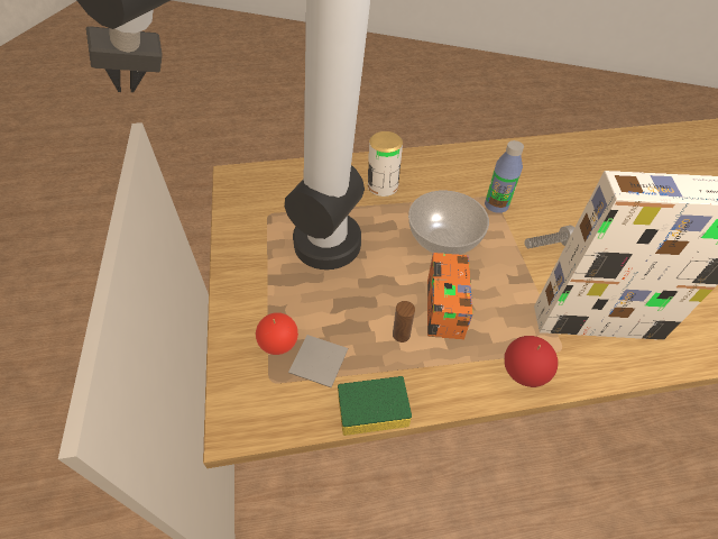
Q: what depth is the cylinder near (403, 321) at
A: 74.0 centimeters
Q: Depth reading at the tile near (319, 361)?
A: 76.2 centimeters
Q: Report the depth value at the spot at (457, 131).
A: 264.7 centimeters
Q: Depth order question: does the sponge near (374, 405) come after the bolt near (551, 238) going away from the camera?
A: No
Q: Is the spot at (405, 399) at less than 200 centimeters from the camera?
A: Yes
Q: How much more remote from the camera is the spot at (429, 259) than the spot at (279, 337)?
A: 17.4 centimeters
